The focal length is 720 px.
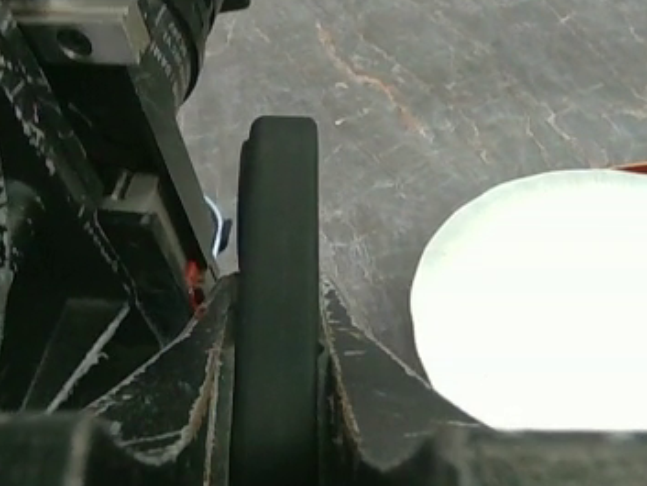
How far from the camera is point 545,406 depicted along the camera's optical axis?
1.063 ft

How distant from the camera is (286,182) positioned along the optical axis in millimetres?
114

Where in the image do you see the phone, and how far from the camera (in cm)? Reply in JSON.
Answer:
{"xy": [277, 233], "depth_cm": 10.8}

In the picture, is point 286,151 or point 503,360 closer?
point 286,151

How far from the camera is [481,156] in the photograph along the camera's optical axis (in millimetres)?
499

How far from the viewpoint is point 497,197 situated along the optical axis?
0.376 m

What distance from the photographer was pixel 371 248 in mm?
444

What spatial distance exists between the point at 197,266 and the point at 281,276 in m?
0.071

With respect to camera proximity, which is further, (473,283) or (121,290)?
(473,283)

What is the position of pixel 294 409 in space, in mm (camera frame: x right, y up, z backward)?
(-4, -22, -95)

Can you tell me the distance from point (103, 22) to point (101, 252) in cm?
5.1

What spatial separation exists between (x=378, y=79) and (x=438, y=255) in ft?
0.838

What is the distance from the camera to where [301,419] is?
9.5cm

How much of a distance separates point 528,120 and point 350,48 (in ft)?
0.544

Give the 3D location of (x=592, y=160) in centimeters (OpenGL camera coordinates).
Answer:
(18.1, 5.6, -49.0)

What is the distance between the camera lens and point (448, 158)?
19.63 inches

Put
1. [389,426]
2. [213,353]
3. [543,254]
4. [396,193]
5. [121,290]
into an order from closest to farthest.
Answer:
[389,426]
[213,353]
[121,290]
[543,254]
[396,193]

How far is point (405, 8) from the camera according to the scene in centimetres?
64.4
